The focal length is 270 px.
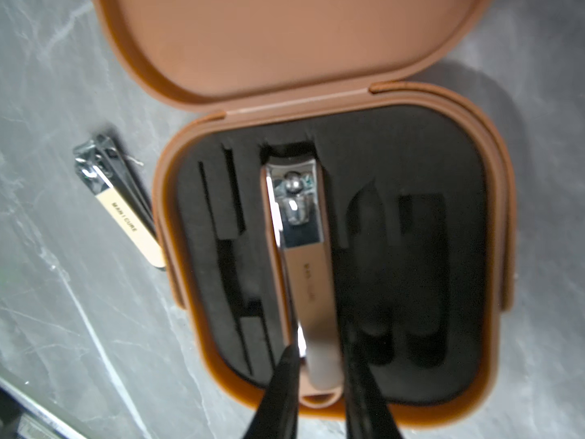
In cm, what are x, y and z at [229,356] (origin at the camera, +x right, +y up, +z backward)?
(-2.5, -5.1, -11.3)

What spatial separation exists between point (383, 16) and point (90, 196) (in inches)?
5.30

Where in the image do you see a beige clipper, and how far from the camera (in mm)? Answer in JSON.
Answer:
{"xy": [128, 220], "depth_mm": 117}

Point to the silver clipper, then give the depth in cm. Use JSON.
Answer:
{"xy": [304, 238], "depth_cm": 8.5}

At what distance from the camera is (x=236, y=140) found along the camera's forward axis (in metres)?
0.084

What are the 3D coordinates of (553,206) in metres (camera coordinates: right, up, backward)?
(0.082, 0.004, -0.081)

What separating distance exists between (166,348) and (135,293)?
0.031m

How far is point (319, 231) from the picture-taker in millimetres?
84

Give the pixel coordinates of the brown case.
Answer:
(498, 228)

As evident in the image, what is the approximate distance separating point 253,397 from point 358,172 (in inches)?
3.65

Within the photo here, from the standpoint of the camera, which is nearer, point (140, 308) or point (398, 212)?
point (398, 212)

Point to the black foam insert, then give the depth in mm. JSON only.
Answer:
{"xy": [418, 242], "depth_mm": 84}

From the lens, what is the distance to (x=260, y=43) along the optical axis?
0.082 metres

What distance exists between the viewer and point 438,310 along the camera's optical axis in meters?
0.088

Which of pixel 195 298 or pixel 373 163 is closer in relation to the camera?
pixel 373 163

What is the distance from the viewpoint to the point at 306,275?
8.8cm

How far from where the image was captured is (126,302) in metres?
0.141

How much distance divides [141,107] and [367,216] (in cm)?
9.3

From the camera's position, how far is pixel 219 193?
92mm

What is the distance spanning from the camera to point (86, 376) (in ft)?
0.550
